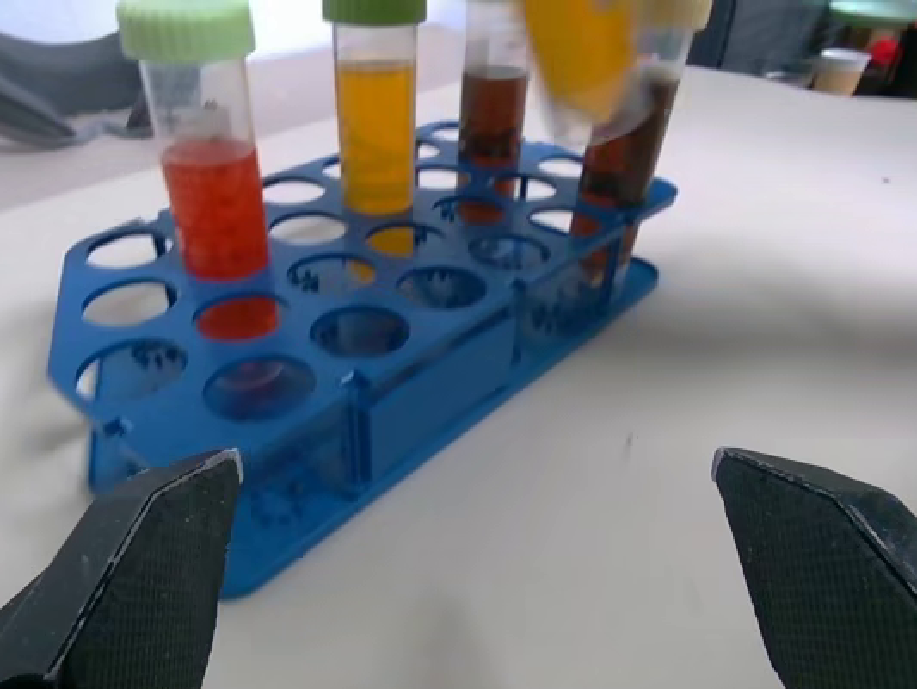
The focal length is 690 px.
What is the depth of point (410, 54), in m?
0.23
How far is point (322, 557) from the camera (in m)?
0.19
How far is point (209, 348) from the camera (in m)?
0.19
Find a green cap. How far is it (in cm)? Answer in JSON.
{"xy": [169, 31], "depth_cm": 17.2}
